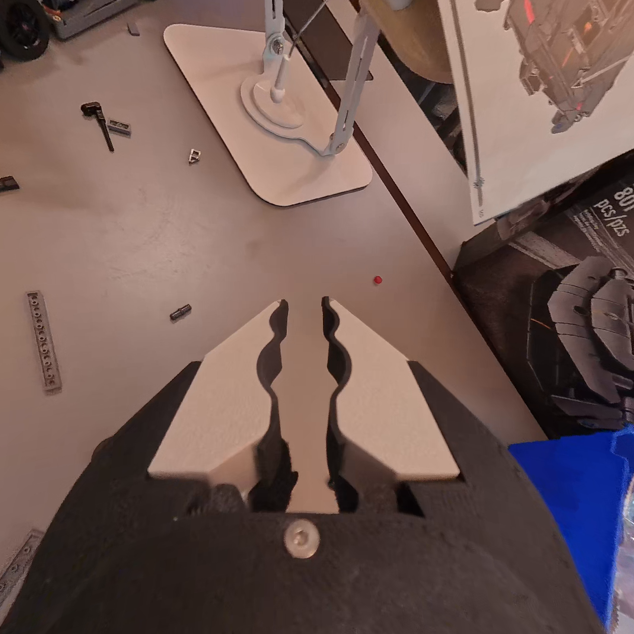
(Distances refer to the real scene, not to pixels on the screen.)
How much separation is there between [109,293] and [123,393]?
0.233ft

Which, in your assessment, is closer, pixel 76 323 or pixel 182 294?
pixel 76 323

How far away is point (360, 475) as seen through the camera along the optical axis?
0.07 m

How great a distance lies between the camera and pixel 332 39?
450 mm

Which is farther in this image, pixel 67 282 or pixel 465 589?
pixel 67 282

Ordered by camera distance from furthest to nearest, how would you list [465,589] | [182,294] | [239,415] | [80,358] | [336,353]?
1. [182,294]
2. [80,358]
3. [336,353]
4. [239,415]
5. [465,589]

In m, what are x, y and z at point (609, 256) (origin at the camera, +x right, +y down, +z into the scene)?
(0.242, -0.048, 0.263)

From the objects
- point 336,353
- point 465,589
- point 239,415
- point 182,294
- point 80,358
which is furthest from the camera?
point 182,294

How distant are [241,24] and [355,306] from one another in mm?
368

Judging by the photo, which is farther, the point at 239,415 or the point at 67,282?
the point at 67,282

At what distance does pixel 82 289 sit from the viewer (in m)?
0.20

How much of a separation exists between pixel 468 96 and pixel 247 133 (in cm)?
22.0

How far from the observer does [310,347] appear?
260 millimetres

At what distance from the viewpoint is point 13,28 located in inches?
8.67

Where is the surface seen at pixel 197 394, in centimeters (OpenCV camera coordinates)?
(-3.3, 2.1, 7.9)

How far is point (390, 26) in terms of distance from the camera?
183 mm

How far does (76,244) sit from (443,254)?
0.38 meters

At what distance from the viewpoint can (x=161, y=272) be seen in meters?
0.23

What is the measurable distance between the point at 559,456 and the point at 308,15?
24.25 inches

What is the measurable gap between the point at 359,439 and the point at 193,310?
194 millimetres

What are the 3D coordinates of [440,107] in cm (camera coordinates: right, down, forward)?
(74.6, -127.9, 194.8)

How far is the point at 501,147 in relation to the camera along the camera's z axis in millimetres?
182

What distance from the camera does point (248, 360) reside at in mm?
92
